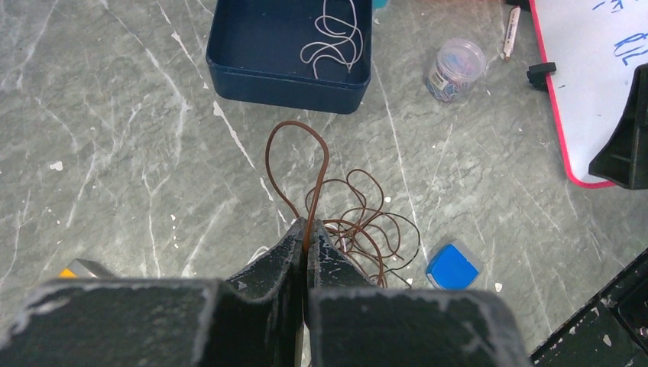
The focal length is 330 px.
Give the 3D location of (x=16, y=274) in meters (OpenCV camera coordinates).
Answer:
(-0.292, 0.084, 0.311)

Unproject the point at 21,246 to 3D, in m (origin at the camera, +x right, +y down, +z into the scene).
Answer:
(-0.295, 0.060, 0.319)

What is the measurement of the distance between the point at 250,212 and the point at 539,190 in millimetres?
365

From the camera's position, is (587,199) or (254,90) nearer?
(254,90)

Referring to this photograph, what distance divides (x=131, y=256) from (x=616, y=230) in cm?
57.7

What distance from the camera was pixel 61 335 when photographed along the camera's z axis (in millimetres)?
31

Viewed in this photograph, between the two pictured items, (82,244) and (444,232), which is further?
(444,232)

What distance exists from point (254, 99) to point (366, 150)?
0.489 ft

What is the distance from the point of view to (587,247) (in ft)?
1.331

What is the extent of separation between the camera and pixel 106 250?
0.329 metres

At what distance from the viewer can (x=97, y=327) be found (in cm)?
3.1

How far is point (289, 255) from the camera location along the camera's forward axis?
98 mm

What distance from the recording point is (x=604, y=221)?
42.1 centimetres

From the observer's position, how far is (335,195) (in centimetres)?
38.1

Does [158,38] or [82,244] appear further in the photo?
[158,38]

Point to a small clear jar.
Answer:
(455, 70)

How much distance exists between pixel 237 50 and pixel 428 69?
0.852 ft

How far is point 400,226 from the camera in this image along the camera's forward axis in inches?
14.96
